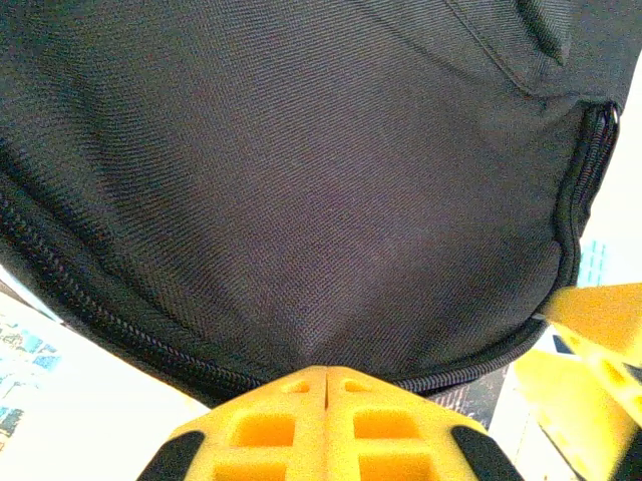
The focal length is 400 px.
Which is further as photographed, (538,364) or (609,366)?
(538,364)

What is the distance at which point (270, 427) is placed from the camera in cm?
7.4

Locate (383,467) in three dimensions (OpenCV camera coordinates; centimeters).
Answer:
(1.0, 3.5, 6.0)

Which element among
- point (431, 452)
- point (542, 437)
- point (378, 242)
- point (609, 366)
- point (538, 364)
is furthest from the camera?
point (542, 437)

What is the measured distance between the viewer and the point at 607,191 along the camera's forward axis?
45.0 centimetres

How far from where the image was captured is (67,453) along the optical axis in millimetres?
208

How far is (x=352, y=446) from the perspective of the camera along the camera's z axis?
0.060 m

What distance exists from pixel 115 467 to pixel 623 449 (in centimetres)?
26.2

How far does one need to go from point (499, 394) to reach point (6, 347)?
39.4cm

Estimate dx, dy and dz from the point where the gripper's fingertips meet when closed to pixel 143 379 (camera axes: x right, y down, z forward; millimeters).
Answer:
(-101, 43, 125)

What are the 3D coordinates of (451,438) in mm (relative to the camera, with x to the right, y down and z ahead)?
(20, 31, 61)

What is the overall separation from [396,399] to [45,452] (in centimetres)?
21.8

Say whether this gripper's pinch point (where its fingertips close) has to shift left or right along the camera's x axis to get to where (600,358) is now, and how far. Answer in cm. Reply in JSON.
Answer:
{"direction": "right", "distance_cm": 8.7}

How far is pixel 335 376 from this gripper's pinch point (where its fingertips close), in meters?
0.010

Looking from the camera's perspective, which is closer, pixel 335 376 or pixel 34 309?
pixel 335 376

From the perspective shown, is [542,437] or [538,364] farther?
[542,437]

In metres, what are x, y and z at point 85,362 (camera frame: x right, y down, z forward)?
(-0.121, 0.063, 0.201)

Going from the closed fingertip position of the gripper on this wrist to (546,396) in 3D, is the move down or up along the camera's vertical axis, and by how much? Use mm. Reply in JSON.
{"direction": "down", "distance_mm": 43}

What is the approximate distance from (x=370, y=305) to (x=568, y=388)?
0.404ft

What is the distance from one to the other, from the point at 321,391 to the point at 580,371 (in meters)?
0.182

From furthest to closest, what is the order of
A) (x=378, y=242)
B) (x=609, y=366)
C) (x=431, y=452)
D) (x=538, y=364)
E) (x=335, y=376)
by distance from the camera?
1. (x=538, y=364)
2. (x=378, y=242)
3. (x=609, y=366)
4. (x=335, y=376)
5. (x=431, y=452)

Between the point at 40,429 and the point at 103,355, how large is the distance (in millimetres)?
47

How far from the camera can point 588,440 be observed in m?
0.182

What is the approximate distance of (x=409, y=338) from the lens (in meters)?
0.155

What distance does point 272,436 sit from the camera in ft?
0.243

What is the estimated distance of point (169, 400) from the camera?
0.228 meters

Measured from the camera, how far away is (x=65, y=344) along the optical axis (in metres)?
0.194
